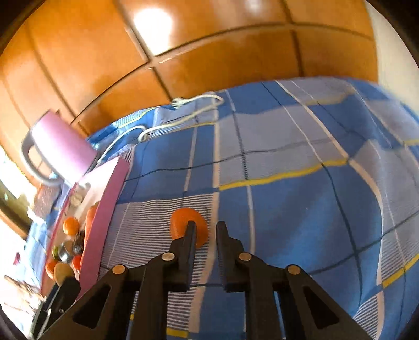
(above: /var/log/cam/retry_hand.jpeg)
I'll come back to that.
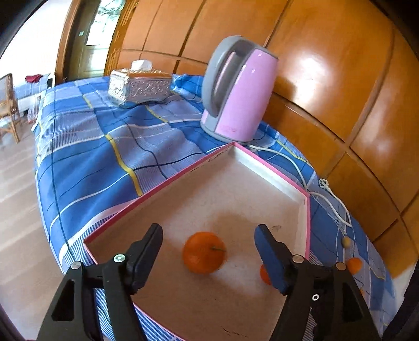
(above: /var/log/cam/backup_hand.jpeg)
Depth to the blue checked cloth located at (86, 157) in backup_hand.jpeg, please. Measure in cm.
About 18.3 cm from the camera.
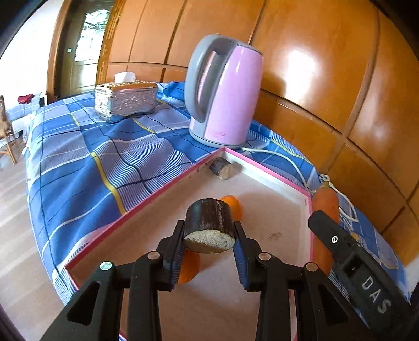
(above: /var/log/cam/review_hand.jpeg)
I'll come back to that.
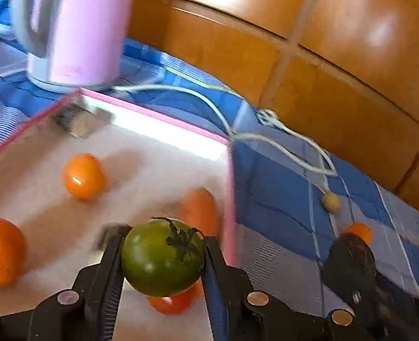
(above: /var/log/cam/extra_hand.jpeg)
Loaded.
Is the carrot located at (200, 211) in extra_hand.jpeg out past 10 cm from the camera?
yes
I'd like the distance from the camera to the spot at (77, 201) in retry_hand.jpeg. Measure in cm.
About 27.8 cm.
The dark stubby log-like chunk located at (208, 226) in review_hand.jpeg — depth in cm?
It's 9.3 cm away.
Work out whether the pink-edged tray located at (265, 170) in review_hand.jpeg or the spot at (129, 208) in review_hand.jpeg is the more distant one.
That's the pink-edged tray located at (265, 170) in review_hand.jpeg.
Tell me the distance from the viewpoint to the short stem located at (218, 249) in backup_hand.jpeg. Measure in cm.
Roughly 12.5 cm from the viewpoint.
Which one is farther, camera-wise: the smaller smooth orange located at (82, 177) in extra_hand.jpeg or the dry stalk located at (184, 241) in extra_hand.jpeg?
My answer is the smaller smooth orange.
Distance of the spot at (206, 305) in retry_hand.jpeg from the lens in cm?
I'd estimate 10.4 cm.
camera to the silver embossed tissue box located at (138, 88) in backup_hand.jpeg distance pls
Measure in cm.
Looks like 34.6 cm.
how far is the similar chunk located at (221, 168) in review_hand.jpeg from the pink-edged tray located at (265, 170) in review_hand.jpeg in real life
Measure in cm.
Estimated: 8.9 cm.
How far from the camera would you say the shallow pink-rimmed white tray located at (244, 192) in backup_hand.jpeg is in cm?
It's roughly 25.1 cm from the lens.
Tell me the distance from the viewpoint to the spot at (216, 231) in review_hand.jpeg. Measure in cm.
Around 9.1 cm.
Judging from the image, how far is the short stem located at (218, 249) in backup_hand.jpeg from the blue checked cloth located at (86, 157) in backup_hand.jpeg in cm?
Somewhere around 21.4 cm.
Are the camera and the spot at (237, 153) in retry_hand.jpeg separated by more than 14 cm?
yes
